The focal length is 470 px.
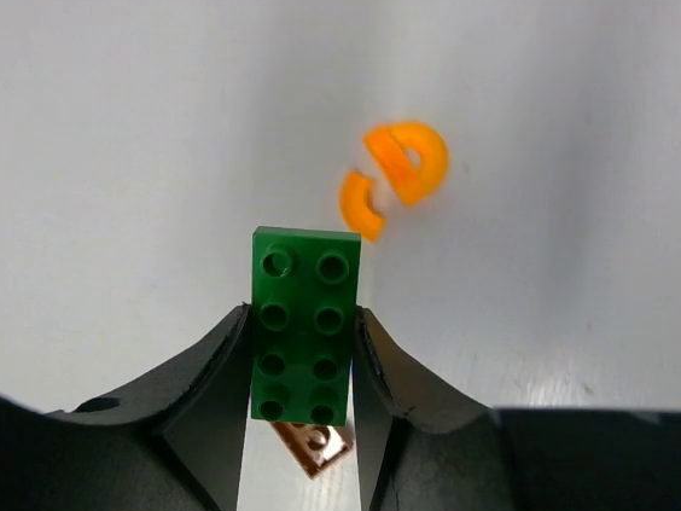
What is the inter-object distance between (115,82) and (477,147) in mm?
243

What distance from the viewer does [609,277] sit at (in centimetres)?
25.7

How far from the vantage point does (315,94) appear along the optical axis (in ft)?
0.95

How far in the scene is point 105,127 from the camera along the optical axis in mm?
317

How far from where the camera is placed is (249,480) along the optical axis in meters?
0.29

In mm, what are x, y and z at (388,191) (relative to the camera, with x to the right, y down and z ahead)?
(28, -37, 279)

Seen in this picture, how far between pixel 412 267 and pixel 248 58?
167 millimetres

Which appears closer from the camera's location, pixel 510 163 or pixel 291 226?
pixel 510 163

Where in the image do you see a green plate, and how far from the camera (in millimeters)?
[306, 300], 137 millimeters

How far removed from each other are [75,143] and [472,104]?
0.27 metres

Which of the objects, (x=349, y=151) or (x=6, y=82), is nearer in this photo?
(x=349, y=151)

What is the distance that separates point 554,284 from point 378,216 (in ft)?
0.34

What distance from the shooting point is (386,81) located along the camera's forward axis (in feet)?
0.92

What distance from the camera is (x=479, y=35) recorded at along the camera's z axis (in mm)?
271

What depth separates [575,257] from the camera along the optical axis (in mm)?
260

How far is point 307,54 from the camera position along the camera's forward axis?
291mm

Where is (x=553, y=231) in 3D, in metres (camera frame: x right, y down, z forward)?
(0.117, -0.013, 0.262)

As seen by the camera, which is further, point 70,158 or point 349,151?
point 70,158
